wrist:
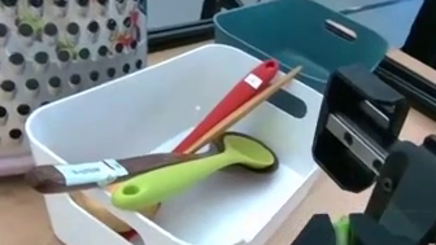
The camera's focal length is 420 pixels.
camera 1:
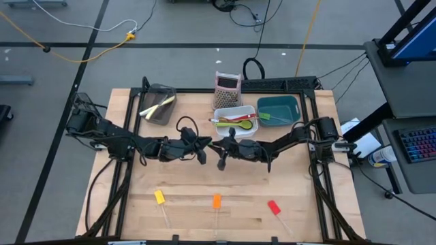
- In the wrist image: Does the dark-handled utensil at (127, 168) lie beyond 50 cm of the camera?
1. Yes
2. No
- 2
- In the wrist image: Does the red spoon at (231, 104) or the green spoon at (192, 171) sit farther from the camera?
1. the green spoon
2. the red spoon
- 2
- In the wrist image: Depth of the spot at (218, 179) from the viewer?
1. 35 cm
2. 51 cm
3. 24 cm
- 1
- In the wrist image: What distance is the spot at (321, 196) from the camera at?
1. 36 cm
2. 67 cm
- 1
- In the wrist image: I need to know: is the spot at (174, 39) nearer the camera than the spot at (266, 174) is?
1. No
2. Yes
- 1
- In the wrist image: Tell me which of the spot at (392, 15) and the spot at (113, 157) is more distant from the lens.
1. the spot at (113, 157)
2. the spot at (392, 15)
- 2
